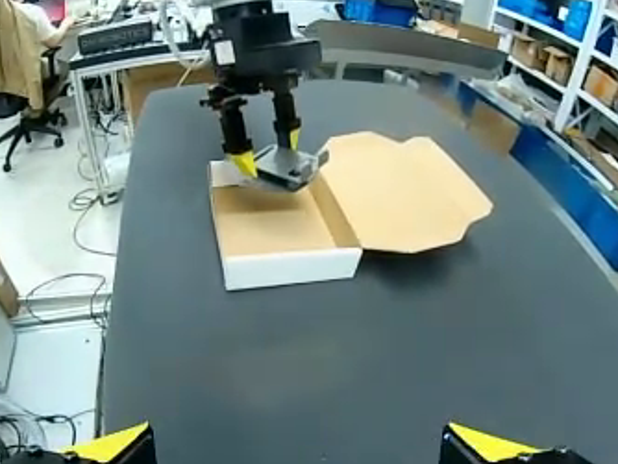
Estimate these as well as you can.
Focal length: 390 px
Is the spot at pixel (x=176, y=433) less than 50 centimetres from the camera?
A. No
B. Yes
B
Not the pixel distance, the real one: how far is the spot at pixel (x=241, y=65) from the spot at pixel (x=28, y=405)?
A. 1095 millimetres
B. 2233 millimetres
A
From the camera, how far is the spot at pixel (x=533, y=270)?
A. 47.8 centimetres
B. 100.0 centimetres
A
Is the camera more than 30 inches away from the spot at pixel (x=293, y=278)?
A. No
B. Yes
A
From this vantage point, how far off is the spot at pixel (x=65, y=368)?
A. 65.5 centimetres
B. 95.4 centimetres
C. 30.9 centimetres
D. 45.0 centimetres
B
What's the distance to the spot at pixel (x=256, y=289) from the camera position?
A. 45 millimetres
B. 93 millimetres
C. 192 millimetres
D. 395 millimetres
D
